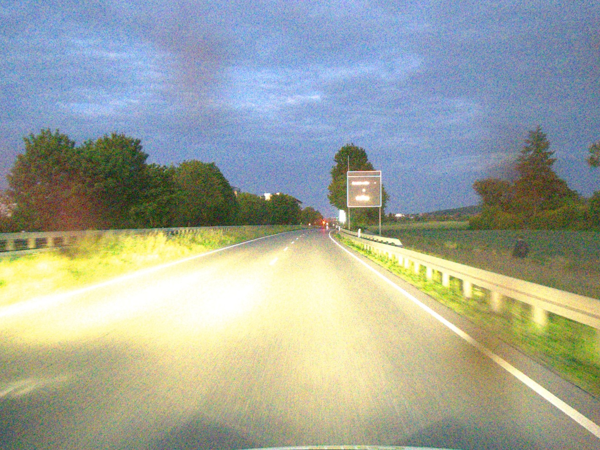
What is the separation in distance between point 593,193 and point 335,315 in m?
73.2

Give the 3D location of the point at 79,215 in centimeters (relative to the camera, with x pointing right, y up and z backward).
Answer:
(-2039, 87, -5687)

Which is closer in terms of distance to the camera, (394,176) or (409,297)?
(409,297)

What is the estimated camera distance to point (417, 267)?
18495 millimetres

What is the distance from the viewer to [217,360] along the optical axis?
6787mm

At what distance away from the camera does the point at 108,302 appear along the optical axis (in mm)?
11658

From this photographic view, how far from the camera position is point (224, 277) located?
17.0m

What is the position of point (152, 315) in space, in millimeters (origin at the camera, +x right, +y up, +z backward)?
(-2426, -1420, -10051)

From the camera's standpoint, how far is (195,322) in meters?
9.52

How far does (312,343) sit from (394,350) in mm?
1120

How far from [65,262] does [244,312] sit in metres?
8.17

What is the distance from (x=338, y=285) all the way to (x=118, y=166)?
45234 mm

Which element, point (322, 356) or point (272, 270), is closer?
point (322, 356)

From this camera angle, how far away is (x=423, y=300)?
12.1 m

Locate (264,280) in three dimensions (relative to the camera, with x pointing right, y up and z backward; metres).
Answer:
(-0.94, -1.40, -16.02)

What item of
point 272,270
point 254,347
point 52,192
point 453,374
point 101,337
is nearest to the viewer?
point 453,374

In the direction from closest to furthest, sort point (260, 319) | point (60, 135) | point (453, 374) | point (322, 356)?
point (453, 374) < point (322, 356) < point (260, 319) < point (60, 135)

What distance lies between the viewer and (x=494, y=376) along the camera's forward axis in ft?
20.1

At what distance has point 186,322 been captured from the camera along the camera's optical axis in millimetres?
9385

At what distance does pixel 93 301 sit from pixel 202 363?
19.2 ft

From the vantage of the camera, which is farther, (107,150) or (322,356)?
(107,150)

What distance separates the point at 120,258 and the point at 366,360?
1494 centimetres

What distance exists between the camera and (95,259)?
18.9 meters
